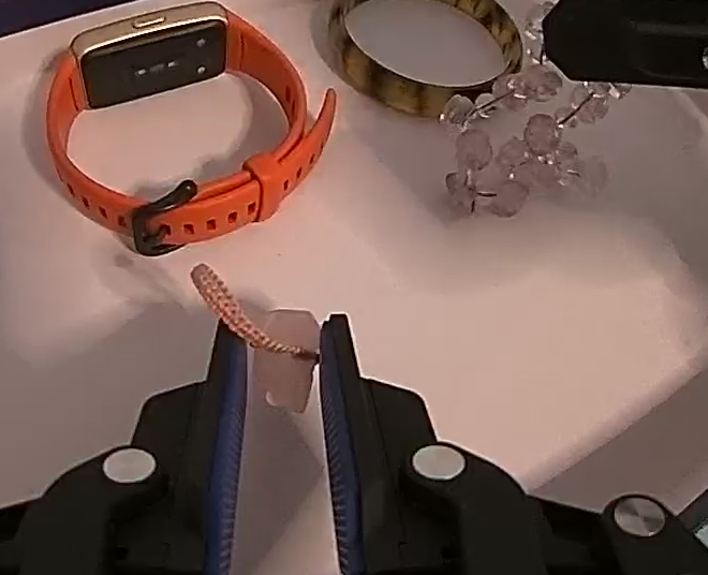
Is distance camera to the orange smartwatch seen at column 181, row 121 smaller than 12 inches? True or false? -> true
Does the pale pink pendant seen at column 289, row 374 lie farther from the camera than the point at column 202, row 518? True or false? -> true
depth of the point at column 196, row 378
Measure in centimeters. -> around 14 centimeters
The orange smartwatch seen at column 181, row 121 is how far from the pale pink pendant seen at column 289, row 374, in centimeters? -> around 8 centimeters
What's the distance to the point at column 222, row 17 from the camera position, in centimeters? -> around 16 centimeters
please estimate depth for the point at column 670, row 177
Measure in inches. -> around 8 inches
